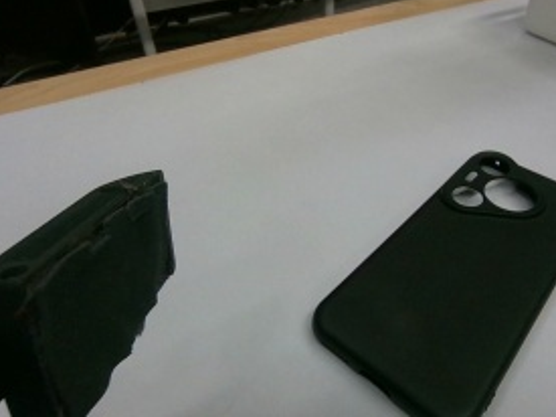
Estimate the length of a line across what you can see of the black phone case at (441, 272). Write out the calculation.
Real size: about 7.5 cm
Opposite edges: (385, 241), (531, 323)
Size in pixels = sqrt((531 - 385)^2 + (323 - 241)^2) = 167 px
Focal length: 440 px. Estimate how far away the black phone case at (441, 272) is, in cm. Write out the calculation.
Depth = focal length * real size / size in pixels = 440 * 7.5 / 167 = 19.8 cm
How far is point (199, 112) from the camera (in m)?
0.333
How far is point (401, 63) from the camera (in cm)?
40.2
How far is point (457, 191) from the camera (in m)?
0.255
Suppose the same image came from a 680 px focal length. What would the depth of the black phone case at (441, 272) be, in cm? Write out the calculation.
Depth = focal length * real size / size in pixels = 680 * 7.5 / 167 = 30.5 cm
